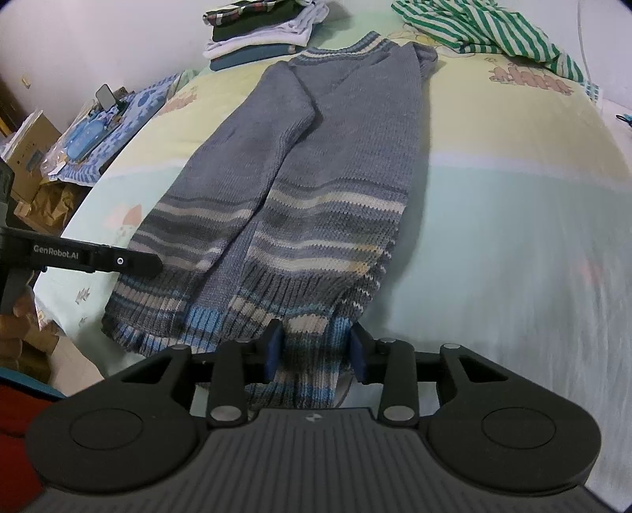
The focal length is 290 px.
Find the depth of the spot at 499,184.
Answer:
19.4 centimetres
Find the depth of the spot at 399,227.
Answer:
17.9 centimetres
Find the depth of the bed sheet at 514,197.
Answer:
18.4 centimetres
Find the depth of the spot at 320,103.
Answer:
28.8 centimetres
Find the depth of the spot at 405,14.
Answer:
42.2 centimetres
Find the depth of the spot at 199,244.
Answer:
22.7 centimetres
